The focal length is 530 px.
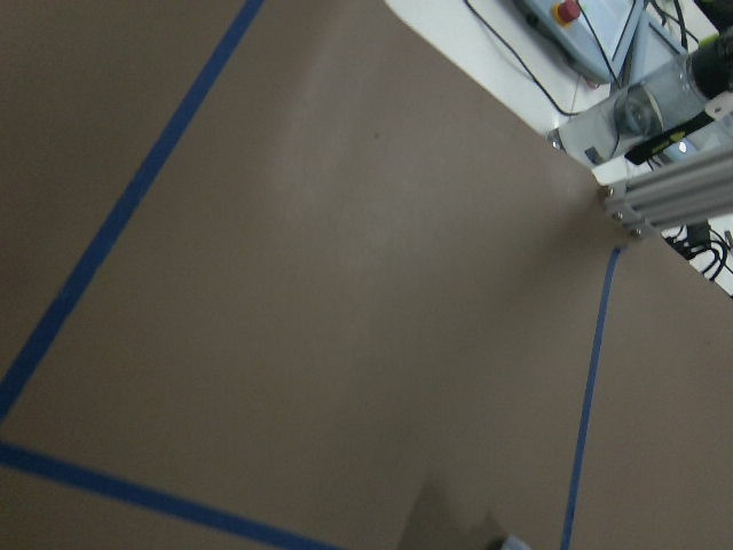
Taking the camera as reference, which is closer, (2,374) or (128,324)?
(2,374)

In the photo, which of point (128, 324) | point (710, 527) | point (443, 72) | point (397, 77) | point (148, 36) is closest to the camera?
point (128, 324)

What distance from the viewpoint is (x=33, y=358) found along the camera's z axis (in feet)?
0.856

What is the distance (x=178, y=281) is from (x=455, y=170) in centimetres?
24.2

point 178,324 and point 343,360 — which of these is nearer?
point 178,324

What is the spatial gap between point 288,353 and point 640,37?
84.1 centimetres

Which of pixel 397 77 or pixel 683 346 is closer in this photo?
pixel 397 77

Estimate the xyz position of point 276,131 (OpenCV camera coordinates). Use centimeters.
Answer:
(-6.0, -9.7, 35.3)

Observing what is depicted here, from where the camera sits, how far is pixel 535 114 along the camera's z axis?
2.360ft

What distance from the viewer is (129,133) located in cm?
30.6

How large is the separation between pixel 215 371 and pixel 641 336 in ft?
1.381

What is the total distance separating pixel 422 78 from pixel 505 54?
332mm

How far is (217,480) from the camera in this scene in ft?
0.961

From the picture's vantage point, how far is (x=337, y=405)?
34.0cm

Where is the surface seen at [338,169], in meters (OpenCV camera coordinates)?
(-0.020, -0.077, 0.377)

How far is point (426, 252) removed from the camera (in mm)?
407

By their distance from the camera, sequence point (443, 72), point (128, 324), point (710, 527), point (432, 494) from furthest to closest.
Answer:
point (710, 527) → point (443, 72) → point (432, 494) → point (128, 324)

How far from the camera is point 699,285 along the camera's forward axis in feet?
1.997

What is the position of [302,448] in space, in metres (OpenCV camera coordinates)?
(-0.038, 0.102, 0.319)

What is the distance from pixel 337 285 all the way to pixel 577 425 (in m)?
0.251

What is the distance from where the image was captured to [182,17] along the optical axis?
1.105 feet

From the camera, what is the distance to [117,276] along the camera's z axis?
28.8cm

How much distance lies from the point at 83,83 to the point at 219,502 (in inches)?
9.66
